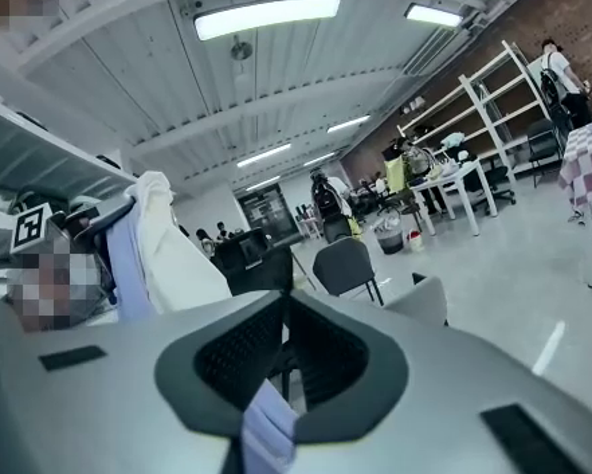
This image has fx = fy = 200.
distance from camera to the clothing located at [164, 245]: 0.26 meters
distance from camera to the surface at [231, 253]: 1.05 meters
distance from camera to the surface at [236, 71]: 1.82 meters
